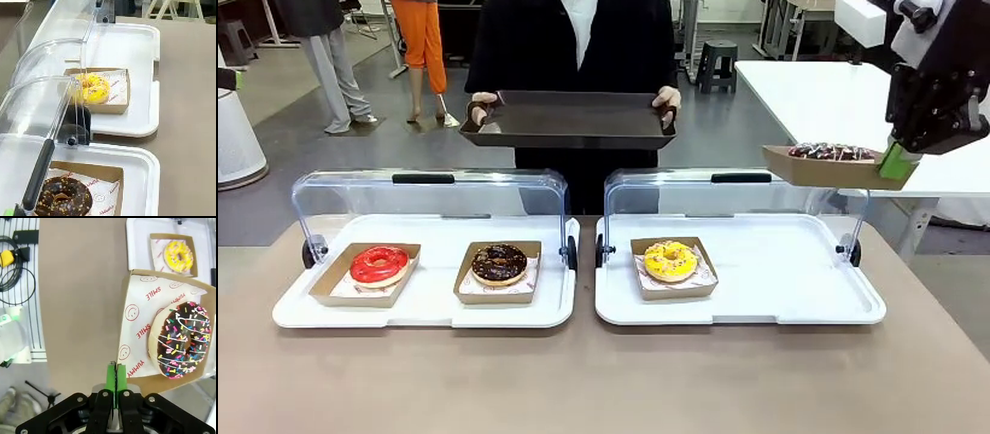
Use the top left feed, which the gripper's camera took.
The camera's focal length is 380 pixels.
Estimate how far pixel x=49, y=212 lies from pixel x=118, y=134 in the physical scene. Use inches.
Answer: 8.3 inches.
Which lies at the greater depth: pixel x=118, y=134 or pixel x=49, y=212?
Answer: Pixel x=118, y=134.
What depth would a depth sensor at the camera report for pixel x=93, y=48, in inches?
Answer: 37.8 inches.
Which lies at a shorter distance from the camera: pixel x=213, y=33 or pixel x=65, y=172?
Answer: Pixel x=65, y=172.
